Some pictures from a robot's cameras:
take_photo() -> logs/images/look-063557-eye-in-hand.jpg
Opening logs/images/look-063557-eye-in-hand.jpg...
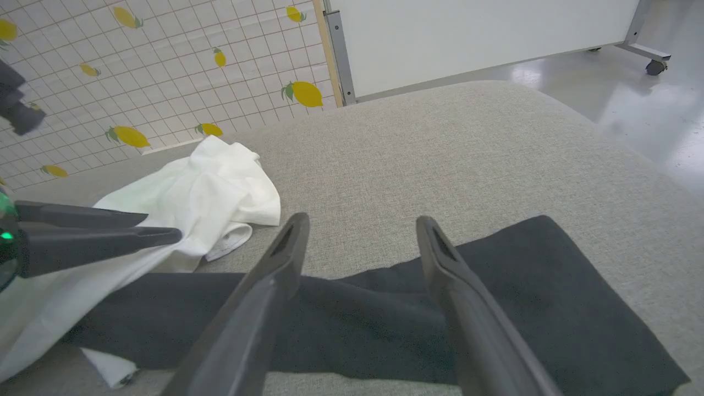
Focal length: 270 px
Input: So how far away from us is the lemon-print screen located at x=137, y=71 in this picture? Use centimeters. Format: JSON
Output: {"result_cm": 74.9}
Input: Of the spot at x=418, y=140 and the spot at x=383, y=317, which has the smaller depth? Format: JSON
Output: {"result": "spot at x=383, y=317"}
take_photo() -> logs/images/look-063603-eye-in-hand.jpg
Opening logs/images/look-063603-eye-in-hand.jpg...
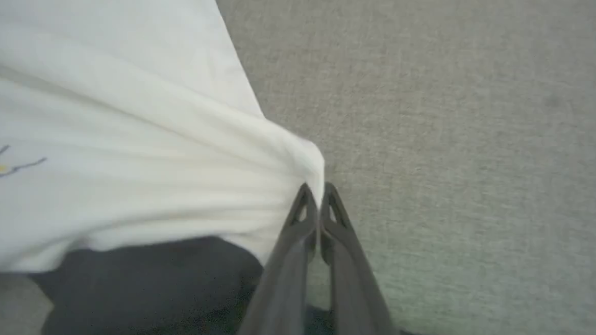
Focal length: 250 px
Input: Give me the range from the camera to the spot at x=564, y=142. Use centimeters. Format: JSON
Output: {"result_cm": 12.4}
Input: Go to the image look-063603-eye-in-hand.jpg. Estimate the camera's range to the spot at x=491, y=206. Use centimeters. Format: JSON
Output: {"result_cm": 11.5}
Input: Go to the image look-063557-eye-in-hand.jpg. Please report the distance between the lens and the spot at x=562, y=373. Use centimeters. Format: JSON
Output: {"result_cm": 13.1}
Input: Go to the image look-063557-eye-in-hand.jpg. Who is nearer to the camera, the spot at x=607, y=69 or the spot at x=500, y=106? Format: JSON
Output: {"result": "spot at x=500, y=106"}
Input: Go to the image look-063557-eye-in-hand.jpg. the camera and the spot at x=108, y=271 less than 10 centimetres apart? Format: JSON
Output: {"result": false}
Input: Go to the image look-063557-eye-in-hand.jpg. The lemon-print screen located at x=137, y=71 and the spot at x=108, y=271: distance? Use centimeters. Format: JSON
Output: {"result_cm": 84.1}
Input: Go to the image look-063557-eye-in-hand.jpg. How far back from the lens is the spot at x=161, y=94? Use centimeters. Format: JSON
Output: {"result_cm": 80.2}
